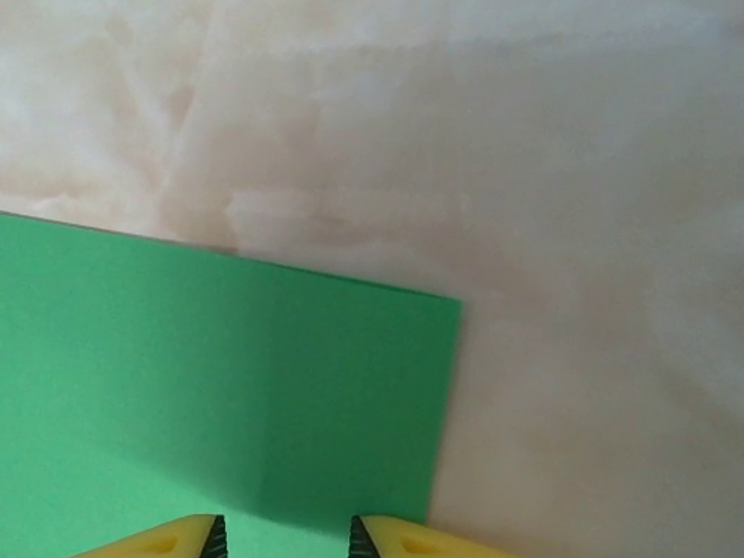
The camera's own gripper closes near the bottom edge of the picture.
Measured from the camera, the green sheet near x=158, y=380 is ten centimetres away.
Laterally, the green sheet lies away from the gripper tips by two centimetres left.
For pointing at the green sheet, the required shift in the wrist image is up.
